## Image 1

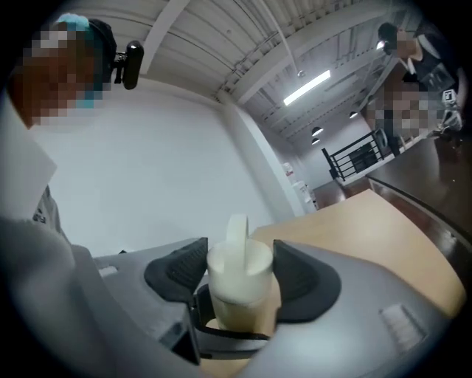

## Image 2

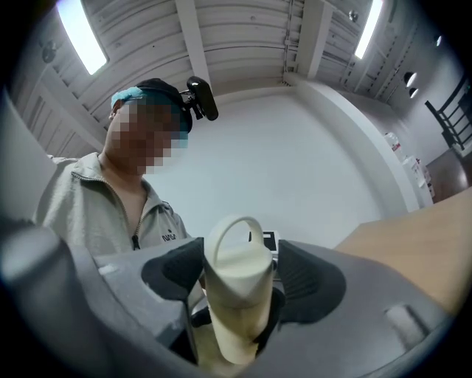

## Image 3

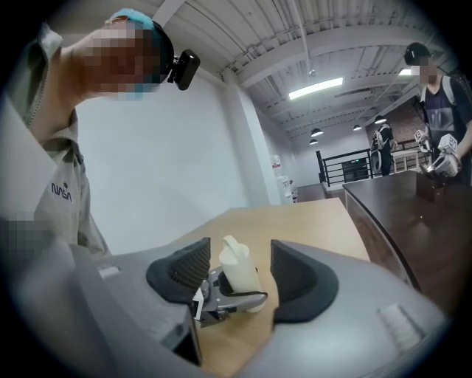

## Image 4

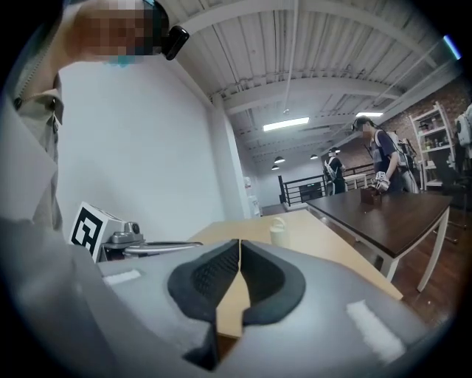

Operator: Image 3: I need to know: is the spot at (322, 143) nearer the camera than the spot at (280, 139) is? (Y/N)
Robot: N
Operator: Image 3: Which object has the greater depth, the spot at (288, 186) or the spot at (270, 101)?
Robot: the spot at (270, 101)
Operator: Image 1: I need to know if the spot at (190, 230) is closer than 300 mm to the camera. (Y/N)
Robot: N
